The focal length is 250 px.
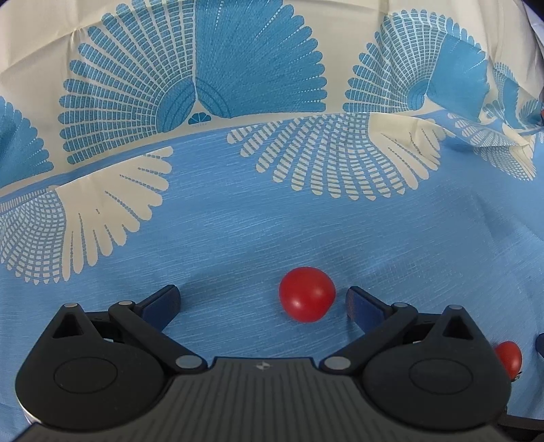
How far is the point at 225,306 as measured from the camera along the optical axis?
13.8 centimetres

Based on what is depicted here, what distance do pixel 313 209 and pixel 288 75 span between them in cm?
13.3

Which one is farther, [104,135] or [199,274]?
[104,135]

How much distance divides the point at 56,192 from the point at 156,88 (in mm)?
133

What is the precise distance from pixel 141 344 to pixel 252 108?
213mm

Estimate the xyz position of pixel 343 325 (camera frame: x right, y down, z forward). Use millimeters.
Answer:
(44, 55, 130)

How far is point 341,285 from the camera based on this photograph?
0.14m

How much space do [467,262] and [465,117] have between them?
247 mm

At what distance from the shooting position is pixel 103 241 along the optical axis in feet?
0.53

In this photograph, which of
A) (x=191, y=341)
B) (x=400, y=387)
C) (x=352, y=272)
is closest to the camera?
(x=400, y=387)

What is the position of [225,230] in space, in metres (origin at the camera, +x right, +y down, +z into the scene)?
(-0.026, 0.002, 0.166)

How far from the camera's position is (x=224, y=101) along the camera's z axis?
206mm

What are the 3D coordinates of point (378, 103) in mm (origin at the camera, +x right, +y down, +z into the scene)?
(127, -139, 240)

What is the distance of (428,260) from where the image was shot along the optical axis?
0.15m

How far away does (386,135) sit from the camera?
0.677ft

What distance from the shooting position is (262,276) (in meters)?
0.15

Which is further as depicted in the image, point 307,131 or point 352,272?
point 307,131

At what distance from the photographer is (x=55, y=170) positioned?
18.2 cm

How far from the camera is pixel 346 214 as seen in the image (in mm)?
172

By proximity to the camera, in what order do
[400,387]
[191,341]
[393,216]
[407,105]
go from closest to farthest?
1. [400,387]
2. [191,341]
3. [393,216]
4. [407,105]

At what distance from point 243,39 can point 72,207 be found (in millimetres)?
206

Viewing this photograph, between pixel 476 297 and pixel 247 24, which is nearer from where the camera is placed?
pixel 476 297

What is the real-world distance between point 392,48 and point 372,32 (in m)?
0.03
